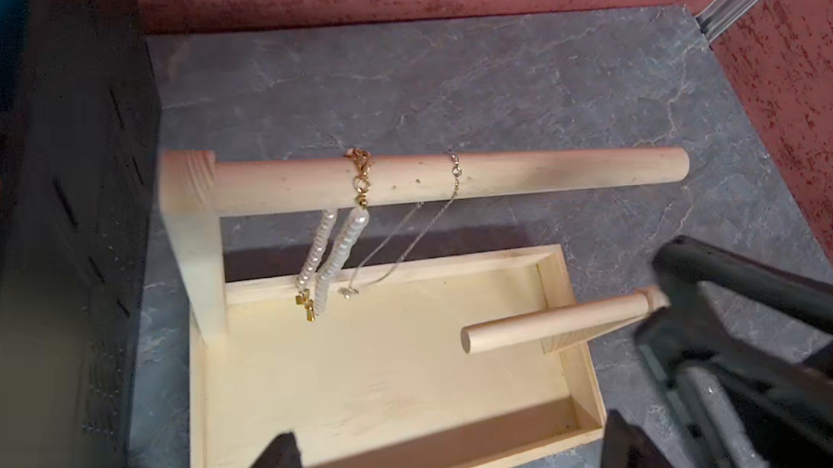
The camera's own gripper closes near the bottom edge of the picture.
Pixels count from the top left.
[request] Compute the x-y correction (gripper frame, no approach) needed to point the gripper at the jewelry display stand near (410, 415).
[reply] 0.036m left, then 0.252m down
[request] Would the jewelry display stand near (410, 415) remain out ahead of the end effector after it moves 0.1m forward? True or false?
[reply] True
